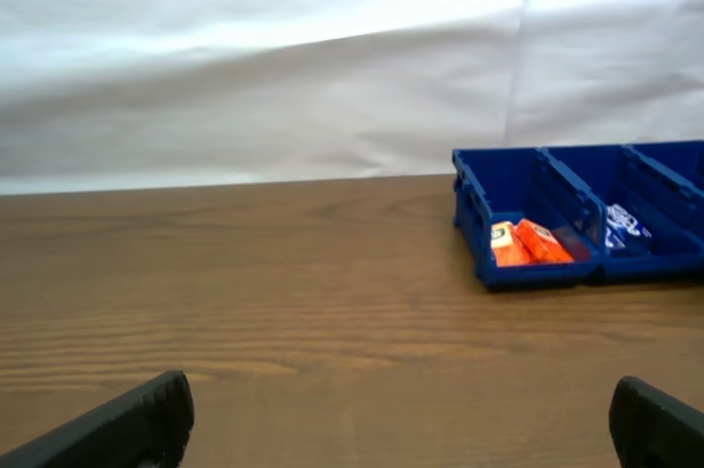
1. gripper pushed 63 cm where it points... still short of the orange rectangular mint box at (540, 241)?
No.
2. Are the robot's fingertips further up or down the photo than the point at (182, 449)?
Up.
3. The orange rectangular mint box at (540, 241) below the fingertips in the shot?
No.
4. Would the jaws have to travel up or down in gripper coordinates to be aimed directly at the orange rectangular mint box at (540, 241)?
Down.
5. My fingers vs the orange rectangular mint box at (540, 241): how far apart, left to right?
11.5 cm to the right.
